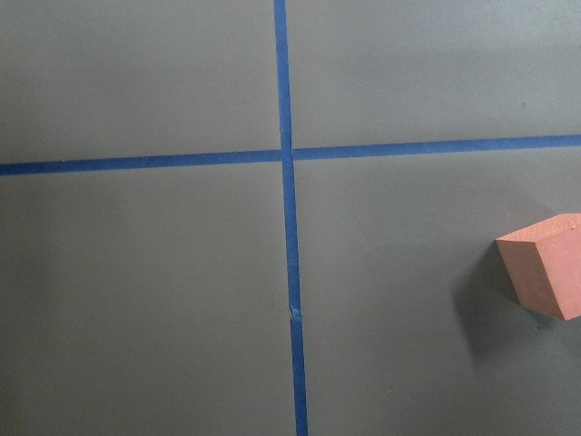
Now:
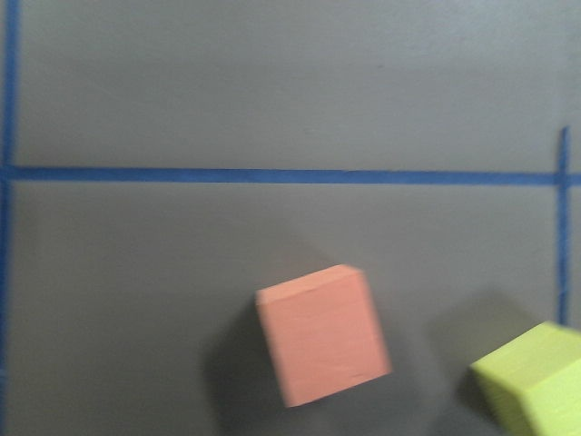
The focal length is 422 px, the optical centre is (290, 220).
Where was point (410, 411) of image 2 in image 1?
out of view
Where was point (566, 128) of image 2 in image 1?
out of view
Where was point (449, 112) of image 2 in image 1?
out of view
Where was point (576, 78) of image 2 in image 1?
out of view
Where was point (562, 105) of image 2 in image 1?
out of view
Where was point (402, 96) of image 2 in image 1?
out of view
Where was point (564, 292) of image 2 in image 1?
out of view
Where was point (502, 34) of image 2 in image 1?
out of view
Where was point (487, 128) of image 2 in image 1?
out of view
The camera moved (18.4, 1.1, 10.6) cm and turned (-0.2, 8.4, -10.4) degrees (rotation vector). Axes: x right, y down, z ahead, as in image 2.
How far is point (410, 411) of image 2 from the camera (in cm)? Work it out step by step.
Same point in image 1: out of view, so can't triangulate
Depth ≈ 29.5 cm
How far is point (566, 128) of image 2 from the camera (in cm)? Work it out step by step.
Same point in image 1: out of view, so can't triangulate
Depth ≈ 31.3 cm
